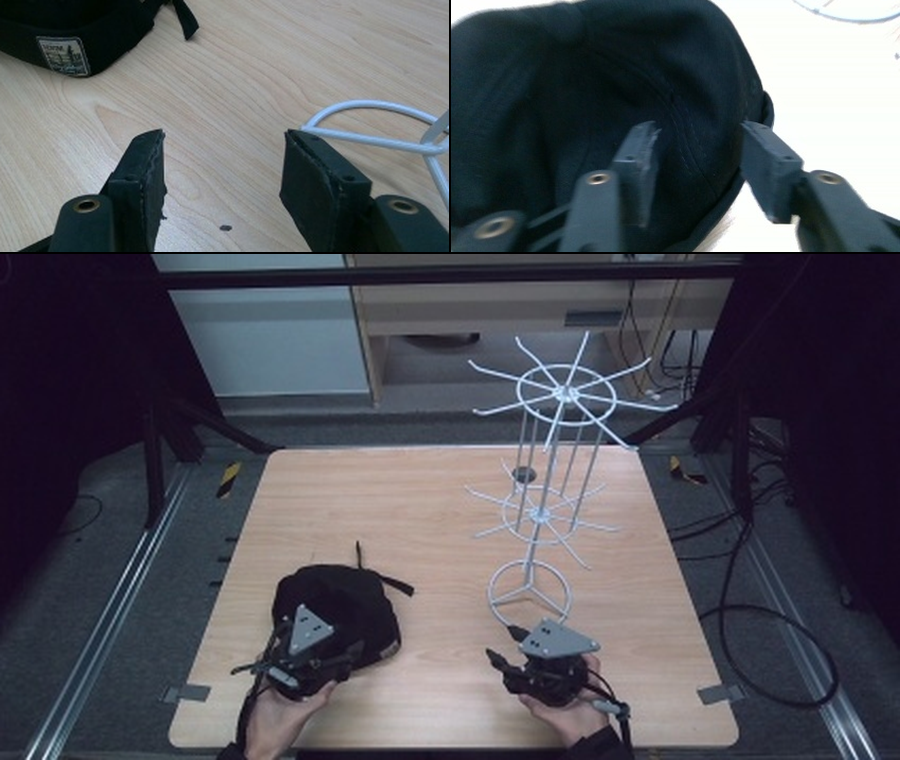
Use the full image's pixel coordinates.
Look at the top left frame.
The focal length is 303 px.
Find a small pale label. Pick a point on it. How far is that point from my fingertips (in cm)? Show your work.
Where the fingertips would meet: at (222, 151), depth ≈ 11.2 cm
Small pale label: at (64, 54), depth ≈ 22.3 cm
Forward = object depth - fingertip depth = 22.3 - 11.2 = 11.1 cm
Right of the fingertips ≈ -10.8 cm
Down from the fingertips ≈ -6.5 cm
Straight-line distance = sqrt(forward^2 + right^2 + down^2) = sqrt(11.1^2 + (-10.8)^2 + (-6.5)^2) = 16.8 cm
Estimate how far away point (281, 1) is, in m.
0.329
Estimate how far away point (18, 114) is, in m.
0.208
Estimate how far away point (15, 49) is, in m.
0.237
